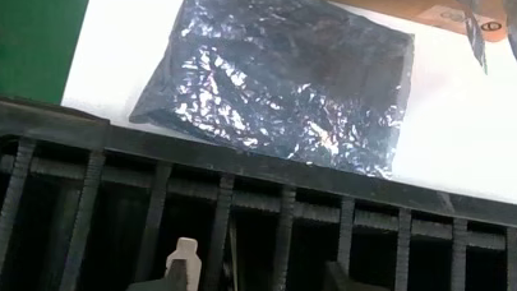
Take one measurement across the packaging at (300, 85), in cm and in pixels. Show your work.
Actual span: about 22.1 cm
Endpoints: (170, 37), (401, 123)
Span in the image = sqrt((401 - 170)^2 + (123 - 37)^2) = 246 px
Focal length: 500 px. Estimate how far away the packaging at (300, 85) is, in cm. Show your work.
Distance = focal length * actual span / span in the image = 500 * 22.1 / 246 = 44.9 cm
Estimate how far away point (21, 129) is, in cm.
26.2
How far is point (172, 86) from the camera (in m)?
0.42
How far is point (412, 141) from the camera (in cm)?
47.2
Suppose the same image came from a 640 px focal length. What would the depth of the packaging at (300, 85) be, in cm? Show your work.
Distance = focal length * actual span / span in the image = 640 * 22.1 / 246 = 57.5 cm
